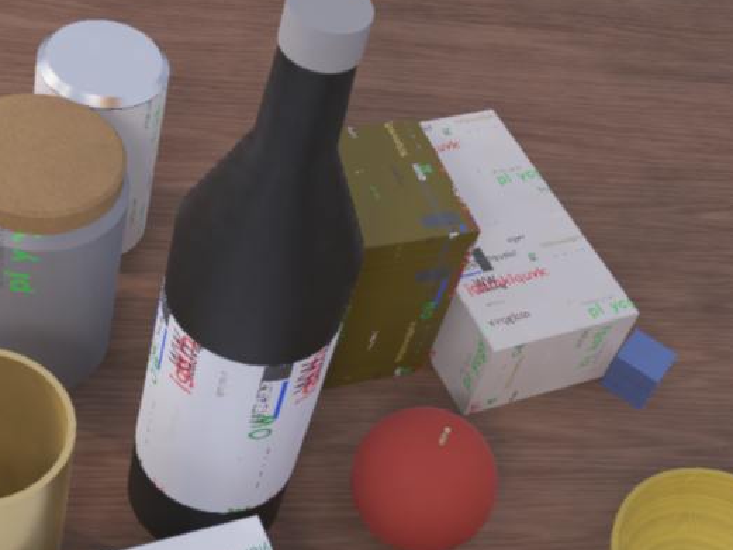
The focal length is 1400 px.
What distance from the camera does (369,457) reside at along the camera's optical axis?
0.66 meters

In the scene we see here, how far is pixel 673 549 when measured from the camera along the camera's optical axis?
723 mm

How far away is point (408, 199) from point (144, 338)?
0.539ft

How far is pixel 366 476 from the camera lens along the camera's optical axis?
659mm

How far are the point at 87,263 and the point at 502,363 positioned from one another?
22.5 centimetres

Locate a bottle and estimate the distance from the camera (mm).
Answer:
(255, 287), 524 mm

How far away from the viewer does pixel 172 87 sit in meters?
0.88

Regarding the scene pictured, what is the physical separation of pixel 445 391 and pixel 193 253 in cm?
26.6

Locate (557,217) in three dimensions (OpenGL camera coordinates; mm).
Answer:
(107, 32, -789)

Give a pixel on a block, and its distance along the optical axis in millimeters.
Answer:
(638, 369), 771 millimeters

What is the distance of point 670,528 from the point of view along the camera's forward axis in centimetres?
72.4

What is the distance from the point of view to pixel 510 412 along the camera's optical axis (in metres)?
0.76

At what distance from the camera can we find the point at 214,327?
0.54 metres

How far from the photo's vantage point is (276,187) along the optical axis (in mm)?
508

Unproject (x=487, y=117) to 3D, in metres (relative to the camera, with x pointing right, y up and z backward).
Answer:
(0.072, 0.093, -0.833)

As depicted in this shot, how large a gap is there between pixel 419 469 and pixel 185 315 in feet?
0.51
